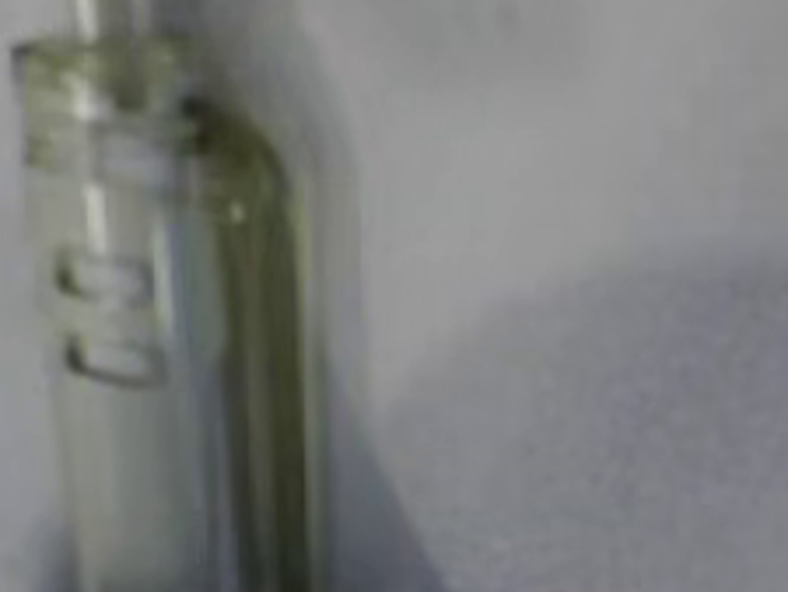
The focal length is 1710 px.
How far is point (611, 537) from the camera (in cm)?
11.5
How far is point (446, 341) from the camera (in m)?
0.110
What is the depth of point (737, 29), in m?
0.103
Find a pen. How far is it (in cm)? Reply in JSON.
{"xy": [159, 194], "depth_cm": 9.8}
